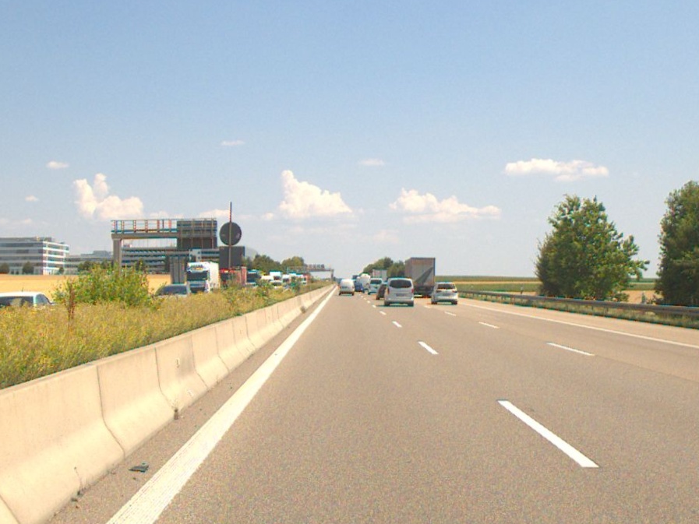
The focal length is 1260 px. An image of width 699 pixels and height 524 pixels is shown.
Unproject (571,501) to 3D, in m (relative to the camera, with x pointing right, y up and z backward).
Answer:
(1.60, -1.64, -8.99)

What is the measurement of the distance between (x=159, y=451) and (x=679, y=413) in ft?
22.9

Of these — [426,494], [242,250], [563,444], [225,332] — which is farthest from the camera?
[242,250]

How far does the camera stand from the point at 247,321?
28.6 meters

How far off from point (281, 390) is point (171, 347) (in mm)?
3322

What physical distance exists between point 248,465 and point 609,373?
43.2 ft

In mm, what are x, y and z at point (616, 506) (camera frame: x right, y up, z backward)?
(1880, -1644, -8815)

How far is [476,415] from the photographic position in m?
15.1

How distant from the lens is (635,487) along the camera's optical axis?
9.72 metres

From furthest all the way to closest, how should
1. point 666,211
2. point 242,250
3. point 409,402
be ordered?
point 666,211
point 242,250
point 409,402

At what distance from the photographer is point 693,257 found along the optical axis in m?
58.7

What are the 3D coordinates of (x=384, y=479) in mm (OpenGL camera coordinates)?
(283, -1670, -10125)

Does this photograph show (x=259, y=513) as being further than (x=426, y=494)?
No

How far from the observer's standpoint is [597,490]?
9590 millimetres

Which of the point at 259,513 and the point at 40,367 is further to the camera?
the point at 40,367

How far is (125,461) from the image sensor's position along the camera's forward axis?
10817 millimetres

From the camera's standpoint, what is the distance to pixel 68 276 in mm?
21026

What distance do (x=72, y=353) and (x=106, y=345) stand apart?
137 cm

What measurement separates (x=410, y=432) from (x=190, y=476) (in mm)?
3679

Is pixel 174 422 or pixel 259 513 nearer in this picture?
pixel 259 513

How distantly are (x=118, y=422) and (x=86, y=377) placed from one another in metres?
1.23

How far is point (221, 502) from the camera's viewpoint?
896 centimetres

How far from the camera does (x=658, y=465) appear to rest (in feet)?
36.0
